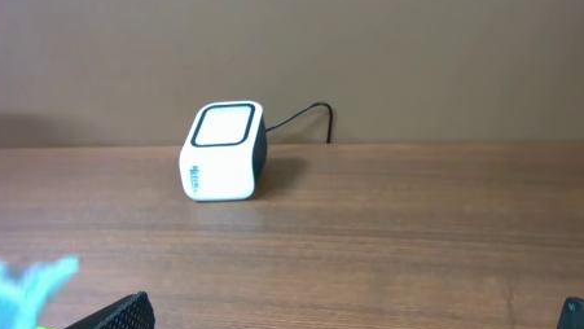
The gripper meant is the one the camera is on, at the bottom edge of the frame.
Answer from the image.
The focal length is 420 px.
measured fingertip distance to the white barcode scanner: 43 cm
